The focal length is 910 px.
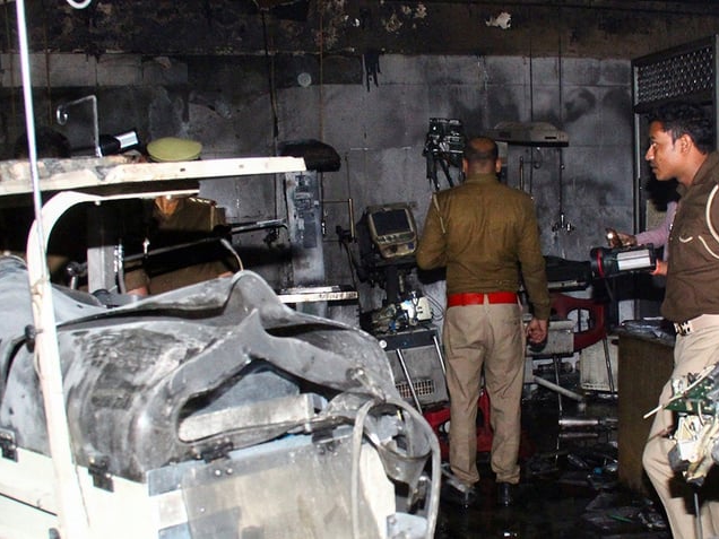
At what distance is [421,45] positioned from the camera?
7330 millimetres

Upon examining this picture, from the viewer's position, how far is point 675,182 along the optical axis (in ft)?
24.6

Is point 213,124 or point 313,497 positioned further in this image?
point 213,124

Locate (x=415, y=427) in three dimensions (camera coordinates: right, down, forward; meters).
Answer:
(0.15, 0.43, 2.50)

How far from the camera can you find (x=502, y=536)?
448 centimetres

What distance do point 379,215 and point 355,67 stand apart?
1.38 m

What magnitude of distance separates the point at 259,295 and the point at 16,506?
0.90 metres

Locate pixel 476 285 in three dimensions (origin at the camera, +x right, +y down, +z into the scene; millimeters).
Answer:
(636, 86, 4967)

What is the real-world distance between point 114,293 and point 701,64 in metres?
4.55

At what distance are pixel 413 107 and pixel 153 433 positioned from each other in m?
5.58

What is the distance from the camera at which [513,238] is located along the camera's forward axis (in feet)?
16.3

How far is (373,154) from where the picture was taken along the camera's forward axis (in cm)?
726

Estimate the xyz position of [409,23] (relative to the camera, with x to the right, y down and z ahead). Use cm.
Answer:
(40, -196, 728)

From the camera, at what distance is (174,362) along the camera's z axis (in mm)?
2195

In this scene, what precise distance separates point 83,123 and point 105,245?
11.1 ft

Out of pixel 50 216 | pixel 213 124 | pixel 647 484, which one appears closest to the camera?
pixel 50 216

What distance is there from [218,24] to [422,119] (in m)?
1.76

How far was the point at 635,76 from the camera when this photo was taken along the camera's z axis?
295 inches

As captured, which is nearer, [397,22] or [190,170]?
[190,170]

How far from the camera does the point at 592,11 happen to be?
7.75 metres

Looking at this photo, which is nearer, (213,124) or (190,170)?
(190,170)

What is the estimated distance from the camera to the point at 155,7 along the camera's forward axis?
672 cm

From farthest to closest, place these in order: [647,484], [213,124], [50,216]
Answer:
[213,124] → [647,484] → [50,216]
